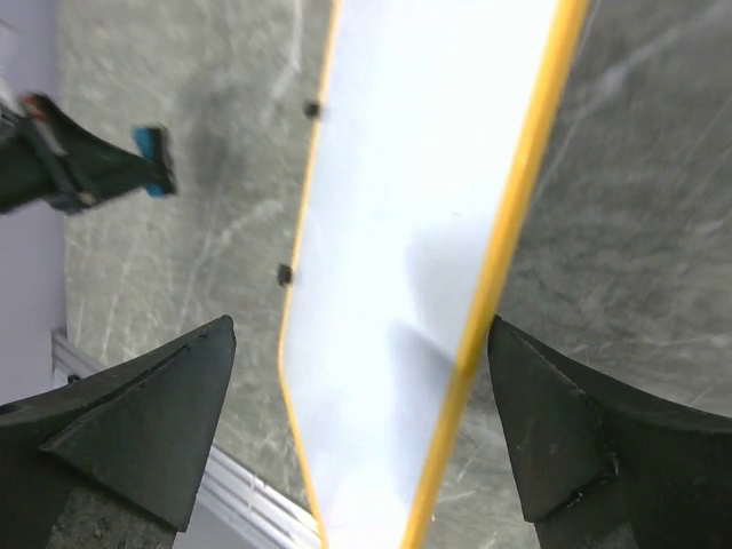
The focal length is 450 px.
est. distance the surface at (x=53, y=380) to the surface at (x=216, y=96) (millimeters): 645
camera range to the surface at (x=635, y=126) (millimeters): 269
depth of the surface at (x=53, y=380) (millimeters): 794
